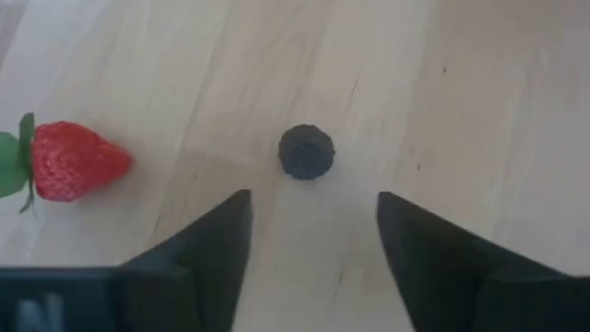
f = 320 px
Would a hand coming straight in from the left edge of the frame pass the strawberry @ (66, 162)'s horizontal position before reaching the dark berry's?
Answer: Yes
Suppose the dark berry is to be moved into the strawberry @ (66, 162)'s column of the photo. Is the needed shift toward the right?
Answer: No
